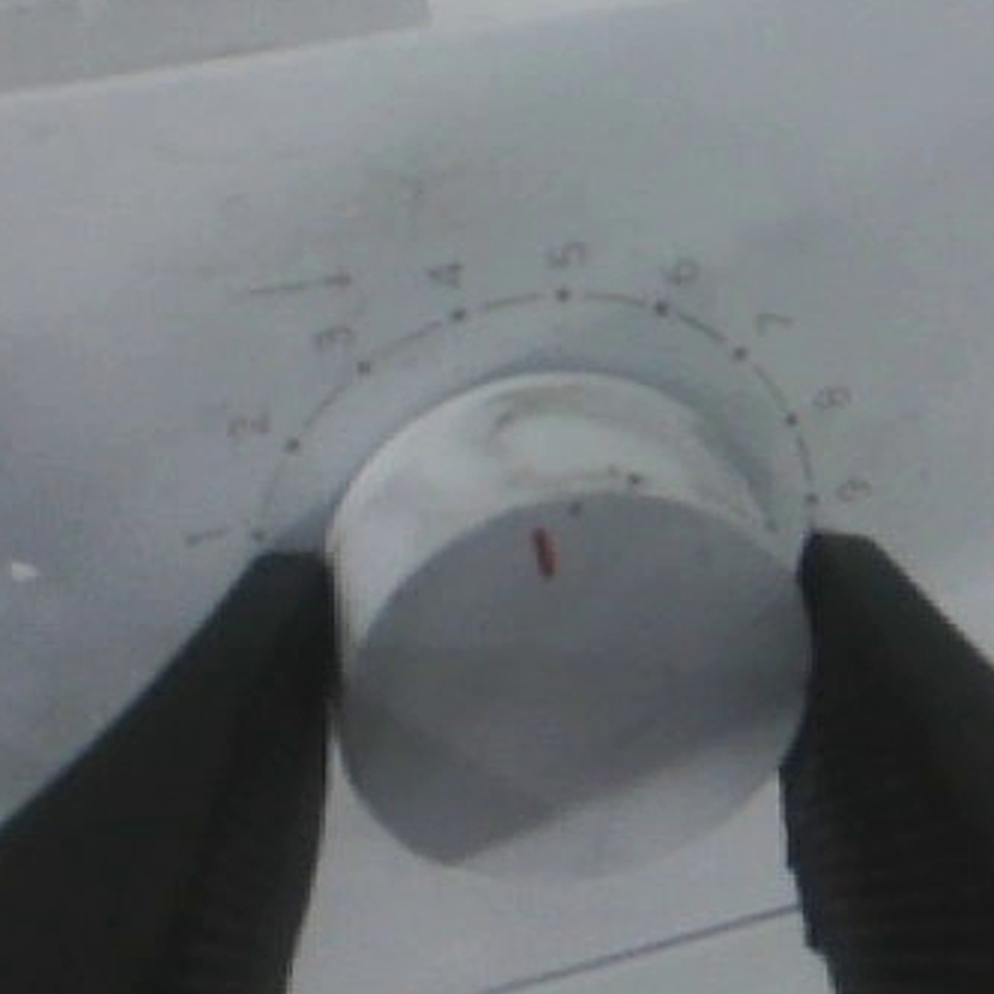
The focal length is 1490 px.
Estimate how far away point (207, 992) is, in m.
0.066
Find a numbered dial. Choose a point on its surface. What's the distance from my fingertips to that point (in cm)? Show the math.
Where the fingertips would meet: pixel (540, 670), depth: about 12.0 cm
Numbered dial: pixel (574, 699), depth: about 10.7 cm
Forward = object depth - fingertip depth = 10.7 - 12.0 = -1.3 cm
Right of the fingertips: about 0.2 cm
Down from the fingertips: about -0.1 cm
Total distance = sqrt(forward^2 + right^2 + down^2) = sqrt((-1.3)^2 + 0.2^2 + (-0.1)^2) = 1.3 cm
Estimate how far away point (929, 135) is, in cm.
11.8
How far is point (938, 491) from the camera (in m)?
0.131
